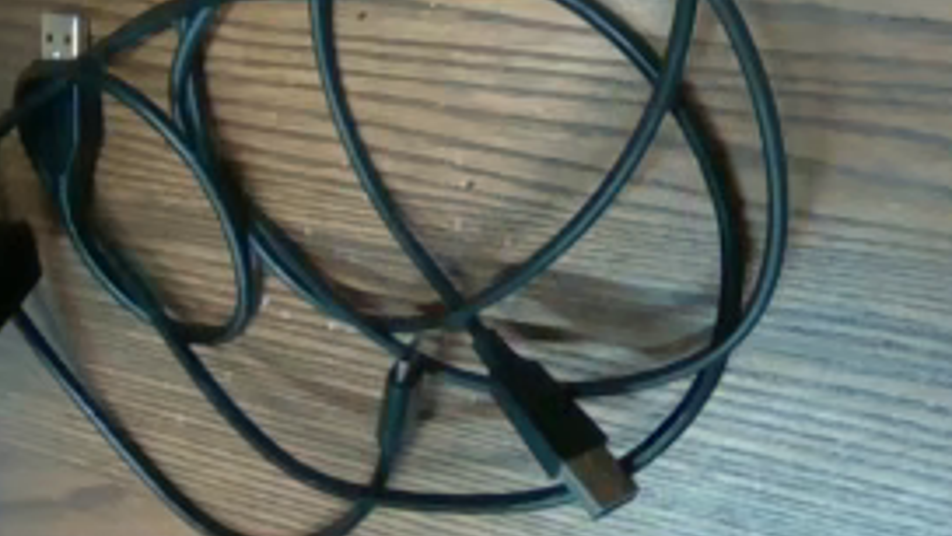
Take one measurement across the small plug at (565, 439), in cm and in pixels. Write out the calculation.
True size ~ 4.7 cm
Endpoints: (476, 350), (624, 499)
Size in the image = sqrt((624 - 476)**2 + (499 - 350)**2) = 210 px
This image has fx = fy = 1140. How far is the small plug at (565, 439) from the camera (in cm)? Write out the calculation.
Depth = focal length * true size / size in the image = 1140 * 4.7 / 210 = 25.5 cm
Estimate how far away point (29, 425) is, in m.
0.347
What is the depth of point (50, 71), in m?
0.296
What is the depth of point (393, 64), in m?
0.261
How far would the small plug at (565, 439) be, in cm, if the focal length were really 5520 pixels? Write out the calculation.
Depth = focal length * true size / size in the image = 5520 * 4.7 / 210 = 123.5 cm
